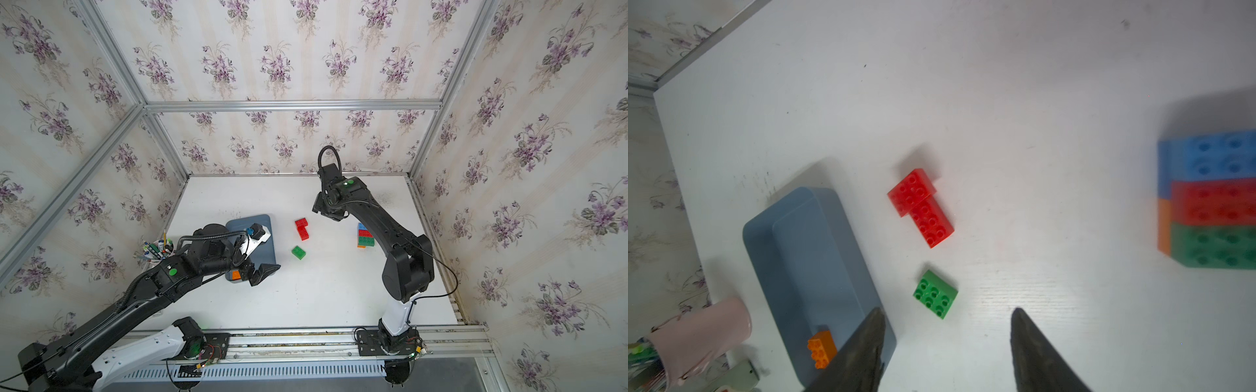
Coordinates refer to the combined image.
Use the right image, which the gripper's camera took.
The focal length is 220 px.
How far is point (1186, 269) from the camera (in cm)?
20.3
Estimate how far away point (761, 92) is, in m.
0.360
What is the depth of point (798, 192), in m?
0.327
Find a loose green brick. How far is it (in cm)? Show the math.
Position in the image: (936, 293)
Endpoints: (919, 282), (951, 305)
Apparent span = √((951 - 919)² + (305 - 282)²) = 39 px
Physical span ≈ 4.7 cm
Depth = focal length · physical span / apparent span = 220 · 4.7 / 39 = 26.5 cm
